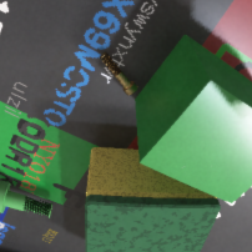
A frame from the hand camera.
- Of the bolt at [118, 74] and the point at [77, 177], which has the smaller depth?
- In the comparison between the bolt at [118, 74] and the point at [77, 177], the closer to the camera is the bolt at [118, 74].
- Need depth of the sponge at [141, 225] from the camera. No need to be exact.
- From where the picture was taken, the sponge at [141, 225] is about 14 centimeters away.
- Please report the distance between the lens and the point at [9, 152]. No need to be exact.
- The distance between the lens and the point at [9, 152] is 16 centimeters.
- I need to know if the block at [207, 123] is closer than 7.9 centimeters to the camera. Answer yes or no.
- no
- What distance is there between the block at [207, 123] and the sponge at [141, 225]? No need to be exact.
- The block at [207, 123] and the sponge at [141, 225] sit about 6 centimeters from each other.
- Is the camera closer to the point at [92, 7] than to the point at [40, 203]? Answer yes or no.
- yes
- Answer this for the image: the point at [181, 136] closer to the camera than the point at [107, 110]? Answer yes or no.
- yes
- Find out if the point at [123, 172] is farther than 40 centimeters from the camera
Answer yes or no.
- no
